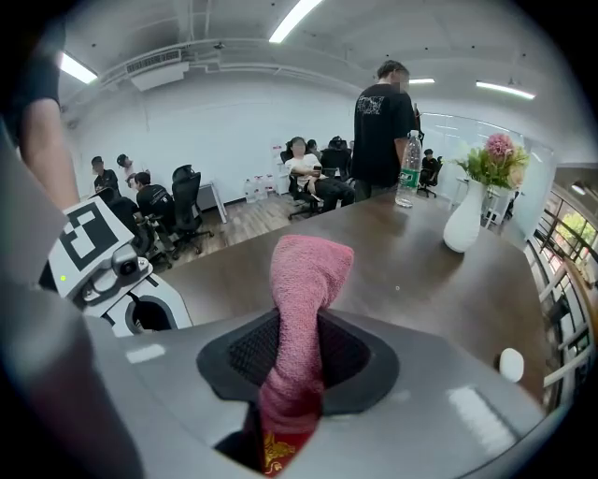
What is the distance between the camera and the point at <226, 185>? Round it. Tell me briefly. 265 cm from the camera.
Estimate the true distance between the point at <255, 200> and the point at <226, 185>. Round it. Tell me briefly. It comes to 71 cm.
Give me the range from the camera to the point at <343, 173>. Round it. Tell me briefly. Roughly 239 cm from the viewpoint.
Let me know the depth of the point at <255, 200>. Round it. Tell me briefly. 305 cm from the camera.
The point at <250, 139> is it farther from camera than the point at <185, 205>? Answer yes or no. Yes
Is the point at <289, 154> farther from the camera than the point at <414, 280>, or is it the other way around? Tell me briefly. The point at <289, 154>, it's more distant.
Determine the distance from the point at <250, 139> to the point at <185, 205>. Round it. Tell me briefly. My estimate is 205 cm.
